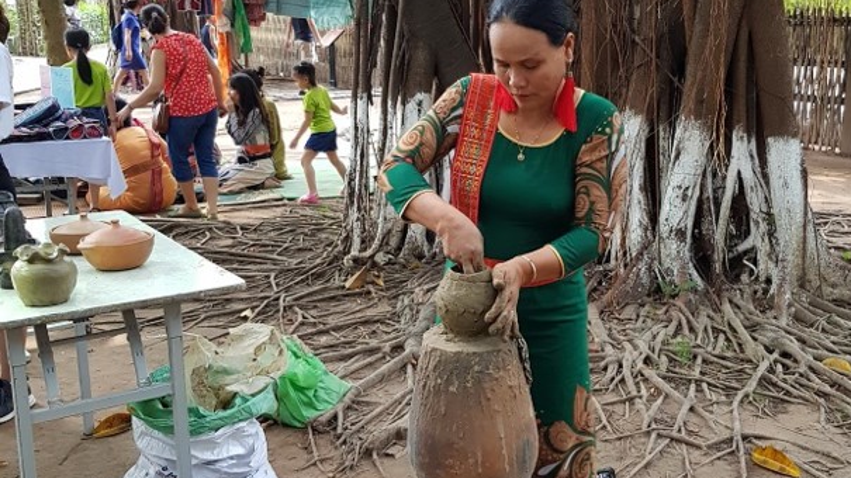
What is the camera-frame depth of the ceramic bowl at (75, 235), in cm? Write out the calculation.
Edge pixels: (92, 217), (67, 252)
Actual span across the line of sight: about 15.4 cm
Apparent span = sqrt((92 - 67)^2 + (252 - 217)^2) = 43 px
Focal length: about 930 px
Depth = focal length * actual span / apparent span = 930 * 15.4 / 43 = 333.1 cm
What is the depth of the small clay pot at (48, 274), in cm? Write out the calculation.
Edge pixels: (9, 273), (77, 273)
Actual span across the line of sight: about 19.6 cm
Apparent span = 77 - 9 = 68 px
Depth = focal length * actual span / apparent span = 930 * 19.6 / 68 = 268.1 cm
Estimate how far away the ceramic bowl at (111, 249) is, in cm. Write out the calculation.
Edge pixels: (78, 246), (154, 246)
Actual span across the line of sight: about 24.9 cm
Apparent span = 154 - 78 = 76 px
Depth = focal length * actual span / apparent span = 930 * 24.9 / 76 = 304.7 cm
